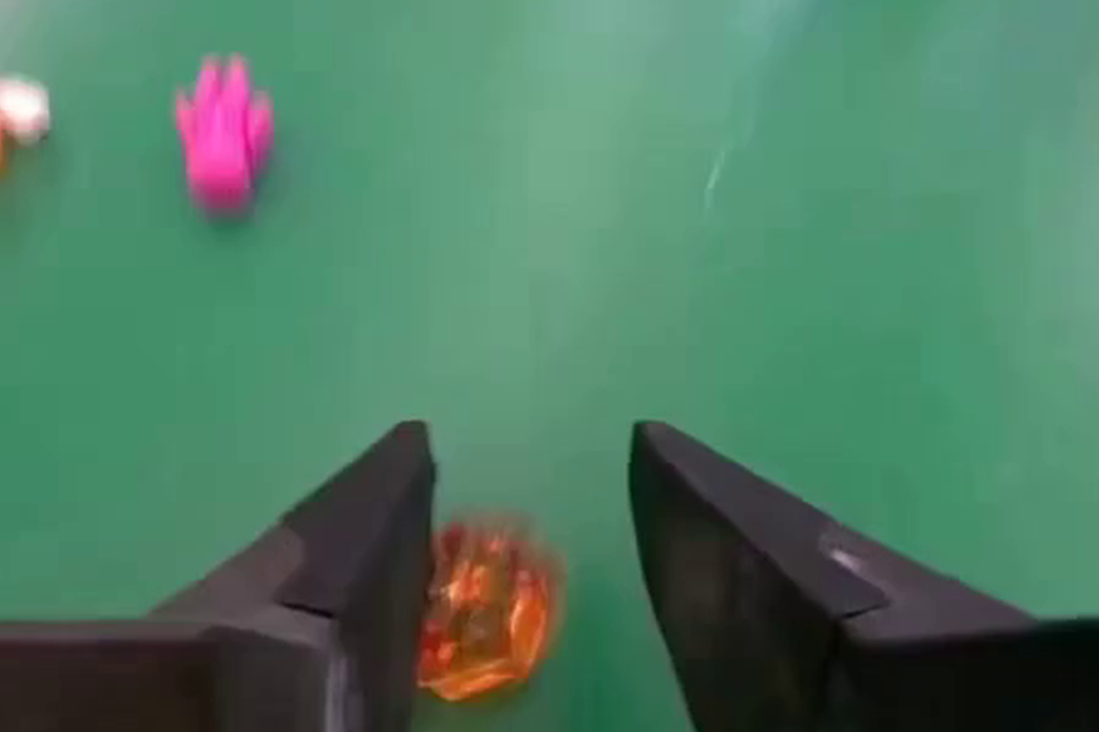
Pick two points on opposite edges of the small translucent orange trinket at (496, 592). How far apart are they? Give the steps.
Physical size ≈ 2.4 cm
Edges: (481, 696), (508, 517)
Apparent size = √((508 − 481)² + (696 − 517)²) = 181 px
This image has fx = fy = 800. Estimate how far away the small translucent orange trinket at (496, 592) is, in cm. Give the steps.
Depth = focal length × physical size / apparent size = 800 × 2.4 / 181 = 10.6 cm
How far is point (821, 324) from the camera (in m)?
0.150
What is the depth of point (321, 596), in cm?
6.2
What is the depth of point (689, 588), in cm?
8.5
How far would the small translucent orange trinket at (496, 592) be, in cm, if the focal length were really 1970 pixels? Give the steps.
Depth = focal length × physical size / apparent size = 1970 × 2.4 / 181 = 26.1 cm
